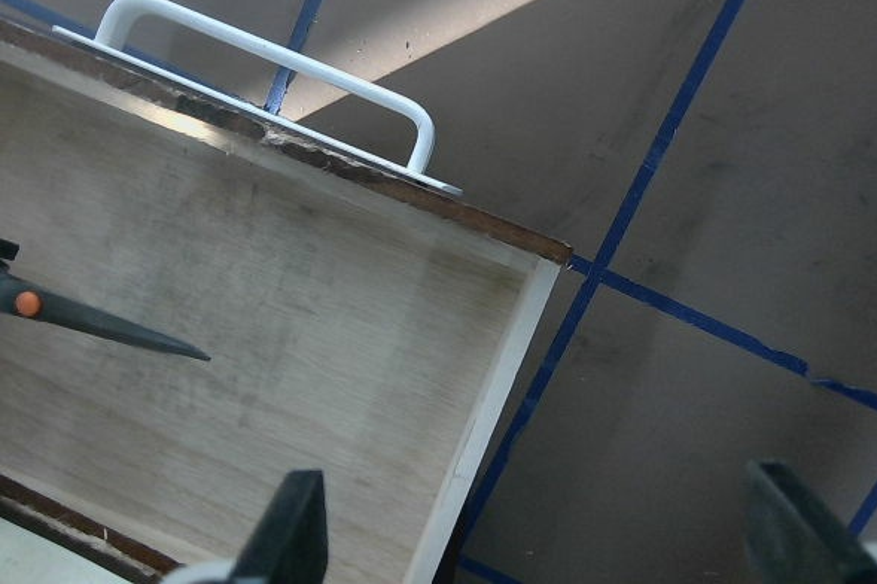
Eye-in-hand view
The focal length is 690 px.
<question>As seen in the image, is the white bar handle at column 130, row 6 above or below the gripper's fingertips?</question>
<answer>above</answer>
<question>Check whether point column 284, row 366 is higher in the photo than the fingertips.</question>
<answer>yes</answer>
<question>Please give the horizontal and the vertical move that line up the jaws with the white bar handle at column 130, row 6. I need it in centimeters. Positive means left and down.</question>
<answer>(17.4, -14.3)</answer>
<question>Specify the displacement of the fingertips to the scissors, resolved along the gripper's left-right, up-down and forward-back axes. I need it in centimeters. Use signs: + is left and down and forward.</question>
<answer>(22.5, -0.8, 15.9)</answer>
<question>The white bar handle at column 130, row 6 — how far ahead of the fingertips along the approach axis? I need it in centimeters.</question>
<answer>17.1</answer>
